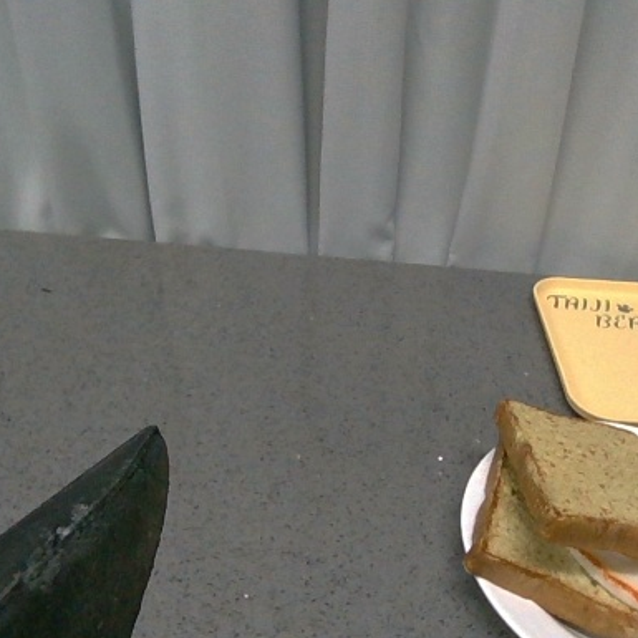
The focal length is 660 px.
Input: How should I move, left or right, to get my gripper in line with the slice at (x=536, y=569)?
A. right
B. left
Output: A
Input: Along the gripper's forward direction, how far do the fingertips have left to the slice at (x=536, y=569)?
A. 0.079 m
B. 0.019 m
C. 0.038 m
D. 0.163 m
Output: D
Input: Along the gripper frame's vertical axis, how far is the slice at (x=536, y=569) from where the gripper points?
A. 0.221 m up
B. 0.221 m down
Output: B
